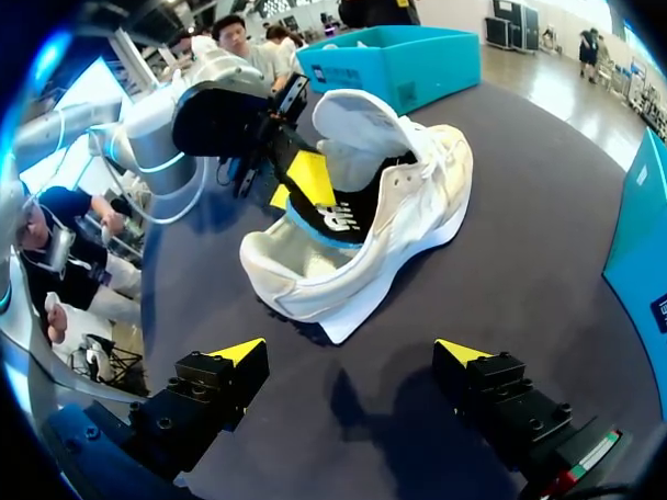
How far into the scene is the spot at pixel <384, 243>, counting from the camera (cm)? A rough figure will do. Reply in plain English. About 15 cm.
need distance the spot at pixel <219, 254> to the spot at pixel <258, 71>
Measure in cm. A rough figure will do. Reply in plain English. About 27 cm.
Depth to the spot at pixel <484, 333>, please. Measure in cm. A rough figure will do. Reply in plain English. I'd estimate 17 cm.
